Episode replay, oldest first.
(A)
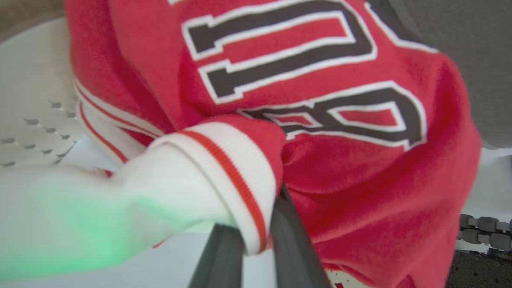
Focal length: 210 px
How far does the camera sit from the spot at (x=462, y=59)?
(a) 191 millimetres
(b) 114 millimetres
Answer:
(a) 191 millimetres
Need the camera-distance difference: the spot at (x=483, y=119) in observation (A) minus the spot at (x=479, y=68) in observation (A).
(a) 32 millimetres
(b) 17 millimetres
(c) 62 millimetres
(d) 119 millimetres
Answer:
(a) 32 millimetres
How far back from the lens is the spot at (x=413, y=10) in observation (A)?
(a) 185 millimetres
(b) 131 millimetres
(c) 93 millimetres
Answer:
(a) 185 millimetres
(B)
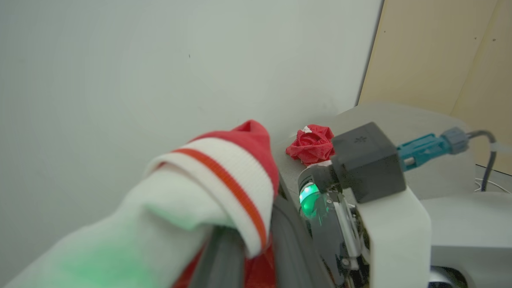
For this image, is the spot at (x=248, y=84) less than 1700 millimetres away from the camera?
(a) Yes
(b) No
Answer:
(a) Yes
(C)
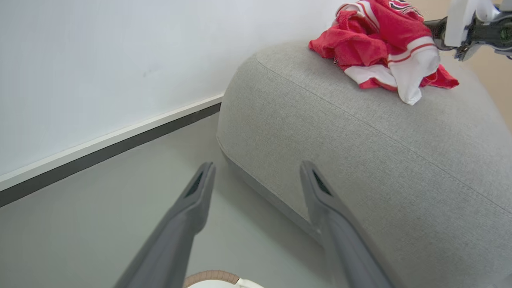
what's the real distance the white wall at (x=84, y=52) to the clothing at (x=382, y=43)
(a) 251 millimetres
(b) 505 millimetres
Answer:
(b) 505 millimetres
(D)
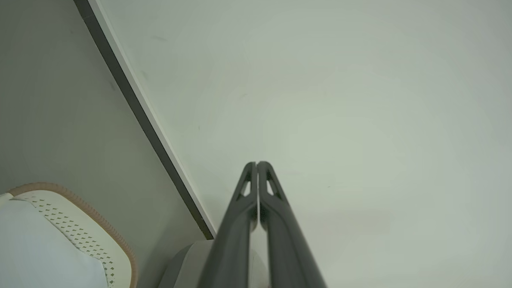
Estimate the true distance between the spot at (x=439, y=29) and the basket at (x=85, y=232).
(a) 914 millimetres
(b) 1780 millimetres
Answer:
(a) 914 millimetres
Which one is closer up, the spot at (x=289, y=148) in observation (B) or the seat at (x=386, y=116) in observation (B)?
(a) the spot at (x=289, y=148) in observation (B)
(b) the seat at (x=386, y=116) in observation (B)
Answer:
(a) the spot at (x=289, y=148) in observation (B)
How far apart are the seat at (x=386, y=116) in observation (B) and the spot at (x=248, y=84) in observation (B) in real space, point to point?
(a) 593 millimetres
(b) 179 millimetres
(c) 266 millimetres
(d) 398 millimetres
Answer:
(a) 593 millimetres
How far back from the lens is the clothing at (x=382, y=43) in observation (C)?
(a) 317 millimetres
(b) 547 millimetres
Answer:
(a) 317 millimetres
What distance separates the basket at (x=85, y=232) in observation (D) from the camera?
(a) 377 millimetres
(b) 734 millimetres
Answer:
(a) 377 millimetres
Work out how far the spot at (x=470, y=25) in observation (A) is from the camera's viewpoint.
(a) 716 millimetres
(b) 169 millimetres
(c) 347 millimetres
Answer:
(b) 169 millimetres
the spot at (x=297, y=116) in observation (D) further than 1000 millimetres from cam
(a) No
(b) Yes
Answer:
(a) No
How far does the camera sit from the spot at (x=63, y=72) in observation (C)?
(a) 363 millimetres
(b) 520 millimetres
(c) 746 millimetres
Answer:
(a) 363 millimetres
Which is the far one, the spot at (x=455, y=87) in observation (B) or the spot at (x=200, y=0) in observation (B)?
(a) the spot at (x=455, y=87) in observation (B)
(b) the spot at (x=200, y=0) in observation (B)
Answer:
(a) the spot at (x=455, y=87) in observation (B)
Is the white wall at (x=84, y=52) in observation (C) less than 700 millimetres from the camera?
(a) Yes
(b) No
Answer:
(a) Yes
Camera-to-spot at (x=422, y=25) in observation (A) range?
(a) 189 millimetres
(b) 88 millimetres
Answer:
(a) 189 millimetres
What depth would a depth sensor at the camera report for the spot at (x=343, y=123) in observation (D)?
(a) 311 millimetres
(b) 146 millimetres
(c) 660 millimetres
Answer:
(c) 660 millimetres
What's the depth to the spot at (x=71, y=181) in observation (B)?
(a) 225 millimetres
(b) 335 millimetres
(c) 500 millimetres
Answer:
(c) 500 millimetres
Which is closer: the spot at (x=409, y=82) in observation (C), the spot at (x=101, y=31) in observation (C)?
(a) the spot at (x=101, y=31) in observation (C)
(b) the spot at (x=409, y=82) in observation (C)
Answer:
(b) the spot at (x=409, y=82) in observation (C)
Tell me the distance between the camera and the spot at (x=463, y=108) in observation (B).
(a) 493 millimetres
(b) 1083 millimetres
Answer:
(b) 1083 millimetres
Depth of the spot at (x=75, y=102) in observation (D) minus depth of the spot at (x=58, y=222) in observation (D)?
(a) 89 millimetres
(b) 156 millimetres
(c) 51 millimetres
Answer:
(b) 156 millimetres
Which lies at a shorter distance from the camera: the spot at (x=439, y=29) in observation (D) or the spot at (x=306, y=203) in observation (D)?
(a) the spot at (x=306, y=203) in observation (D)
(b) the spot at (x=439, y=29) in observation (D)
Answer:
(b) the spot at (x=439, y=29) in observation (D)
